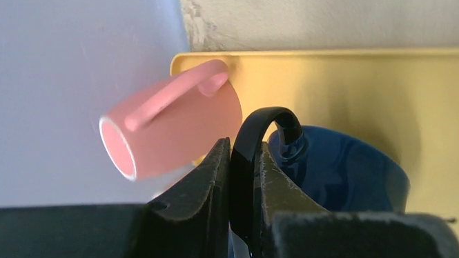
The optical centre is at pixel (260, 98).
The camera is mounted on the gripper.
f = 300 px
Could you estimate the x, y, z coordinates of the mug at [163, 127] relative to the camera? I'd like them in millimeters, and the axes are x right, y down, z forward.

(-75, 22, 229)

